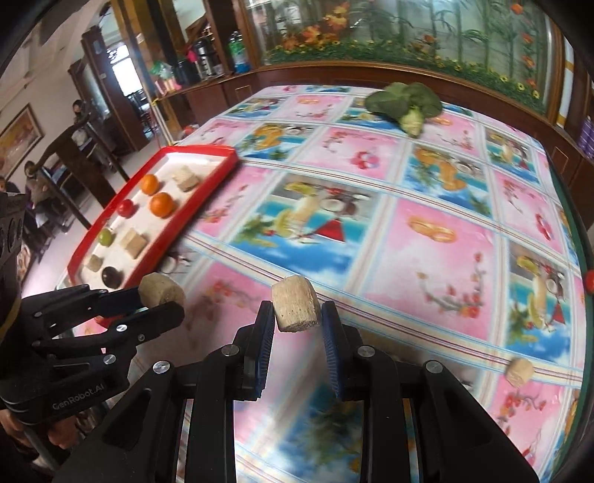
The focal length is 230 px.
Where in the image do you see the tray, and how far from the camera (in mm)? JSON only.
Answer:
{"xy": [208, 178], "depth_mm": 262}

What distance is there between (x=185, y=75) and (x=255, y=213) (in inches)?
66.13

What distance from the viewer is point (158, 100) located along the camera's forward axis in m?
1.434

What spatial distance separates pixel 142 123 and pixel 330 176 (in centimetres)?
409.9

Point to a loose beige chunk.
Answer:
(520, 371)

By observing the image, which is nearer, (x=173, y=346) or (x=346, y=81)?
(x=173, y=346)

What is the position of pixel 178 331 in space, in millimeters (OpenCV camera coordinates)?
(-107, 76, 181)

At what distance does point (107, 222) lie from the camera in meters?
0.295

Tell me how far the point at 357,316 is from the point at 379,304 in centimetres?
2.0

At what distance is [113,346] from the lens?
81mm

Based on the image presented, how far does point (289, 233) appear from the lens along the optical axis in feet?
0.741

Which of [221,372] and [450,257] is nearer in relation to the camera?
[221,372]

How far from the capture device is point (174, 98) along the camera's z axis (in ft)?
5.027

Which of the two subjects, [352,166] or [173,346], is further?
[352,166]

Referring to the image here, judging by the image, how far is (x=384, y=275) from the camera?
0.181m

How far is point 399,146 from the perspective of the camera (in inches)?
11.37

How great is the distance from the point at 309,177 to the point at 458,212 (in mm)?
182

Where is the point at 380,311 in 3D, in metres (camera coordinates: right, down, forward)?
(0.067, 0.049, 0.165)

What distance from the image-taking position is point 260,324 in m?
0.092
